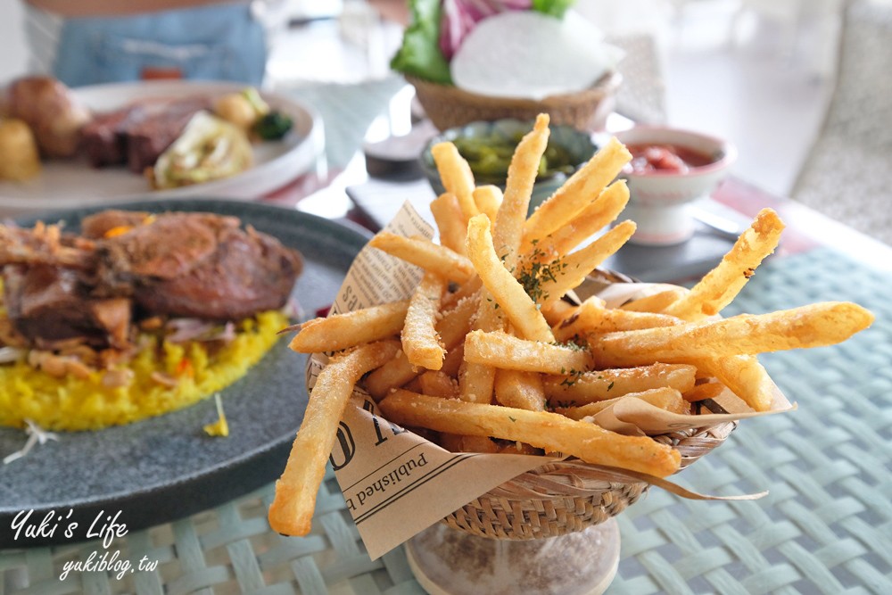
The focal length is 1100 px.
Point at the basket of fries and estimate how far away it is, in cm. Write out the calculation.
Position in the image: (528, 365)
Endpoints: (301, 427), (867, 311)
Size in the image = sqrt((867 - 301)**2 + (427 - 311)**2) = 578 px
Real size ~ 17.8 cm
Distance = focal length * real size / size in the image = 1100 * 17.8 / 578 = 33.9 cm
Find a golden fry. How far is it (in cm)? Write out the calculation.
Position in the image: (533, 430)
Endpoints: (384, 400), (678, 459)
Size in the image = sqrt((678 - 384)**2 + (459 - 400)**2) = 300 px
Real size ~ 8.6 cm
Distance = focal length * real size / size in the image = 1100 * 8.6 / 300 = 31.5 cm
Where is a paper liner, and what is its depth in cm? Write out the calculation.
Position in the image: (435, 474)
Endpoints: (342, 424), (788, 406)
Size in the image = sqrt((788 - 342)**2 + (424 - 406)**2) = 446 px
Real size ~ 13.4 cm
Distance = focal length * real size / size in the image = 1100 * 13.4 / 446 = 33.0 cm
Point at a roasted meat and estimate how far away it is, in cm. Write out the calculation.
Position in the image: (197, 266)
Endpoints: (97, 257), (297, 275)
Size in the image = sqrt((297 - 97)**2 + (275 - 257)**2) = 201 px
Real size ~ 9.3 cm
Distance = focal length * real size / size in the image = 1100 * 9.3 / 201 = 50.9 cm
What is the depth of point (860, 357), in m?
0.481
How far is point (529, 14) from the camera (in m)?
0.668
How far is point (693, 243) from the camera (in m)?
0.566
